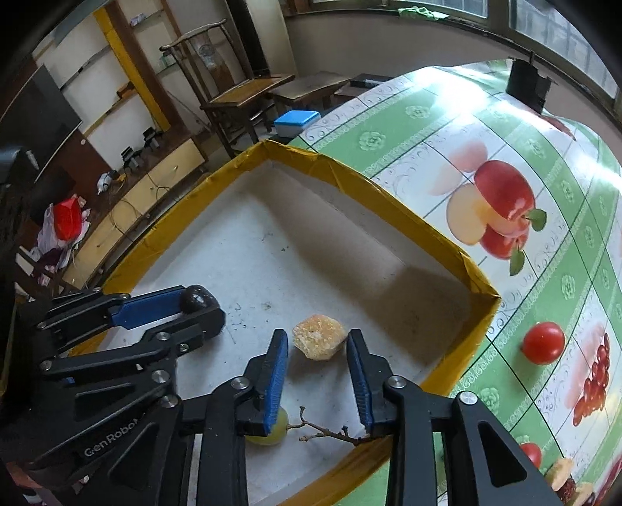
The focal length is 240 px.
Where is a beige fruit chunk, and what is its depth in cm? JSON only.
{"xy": [318, 336], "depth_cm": 11.6}
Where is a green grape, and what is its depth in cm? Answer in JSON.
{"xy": [279, 429], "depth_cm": 10.2}
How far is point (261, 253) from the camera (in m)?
0.158
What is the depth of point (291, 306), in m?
0.143
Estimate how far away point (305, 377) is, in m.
0.127
